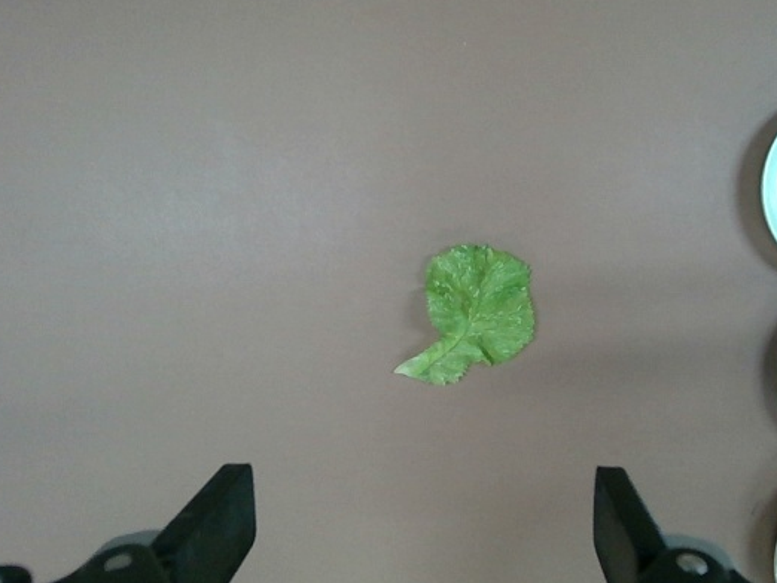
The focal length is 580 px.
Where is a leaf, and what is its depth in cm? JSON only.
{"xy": [477, 283], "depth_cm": 59.0}
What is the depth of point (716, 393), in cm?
62.6
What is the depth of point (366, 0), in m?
0.576
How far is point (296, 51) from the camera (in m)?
0.576
